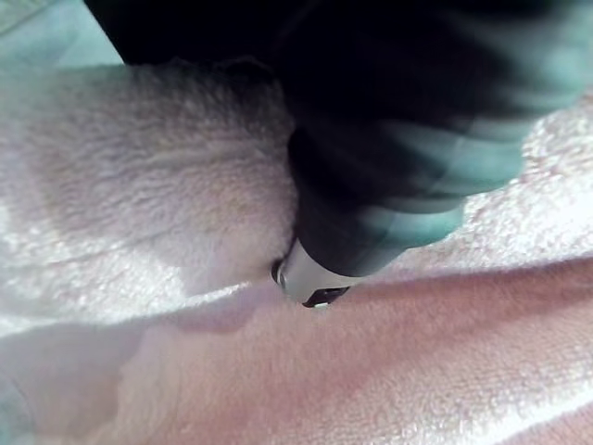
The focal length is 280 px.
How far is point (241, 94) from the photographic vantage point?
7.4cm

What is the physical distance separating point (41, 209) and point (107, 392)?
0.240ft

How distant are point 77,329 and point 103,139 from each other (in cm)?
7.9

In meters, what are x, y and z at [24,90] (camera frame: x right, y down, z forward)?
(-0.072, -0.036, 0.072)

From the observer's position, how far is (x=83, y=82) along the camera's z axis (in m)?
0.072

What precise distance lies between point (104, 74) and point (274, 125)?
0.149 feet

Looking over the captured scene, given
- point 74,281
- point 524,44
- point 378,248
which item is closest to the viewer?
point 524,44

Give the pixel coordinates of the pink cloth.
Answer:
(324, 372)

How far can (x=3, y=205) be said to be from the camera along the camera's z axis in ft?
0.247

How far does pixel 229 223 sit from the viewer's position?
0.085 meters

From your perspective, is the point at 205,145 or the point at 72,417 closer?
the point at 205,145

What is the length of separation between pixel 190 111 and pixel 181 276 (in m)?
0.053

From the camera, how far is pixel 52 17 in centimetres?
11.8

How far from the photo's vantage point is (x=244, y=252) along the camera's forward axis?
0.092m

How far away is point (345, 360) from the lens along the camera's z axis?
4.44 inches

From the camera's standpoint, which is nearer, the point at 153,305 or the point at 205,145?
the point at 205,145

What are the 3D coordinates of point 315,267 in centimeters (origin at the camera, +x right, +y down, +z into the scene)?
(0.4, 1.1, 8.1)

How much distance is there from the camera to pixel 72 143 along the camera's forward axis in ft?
0.246
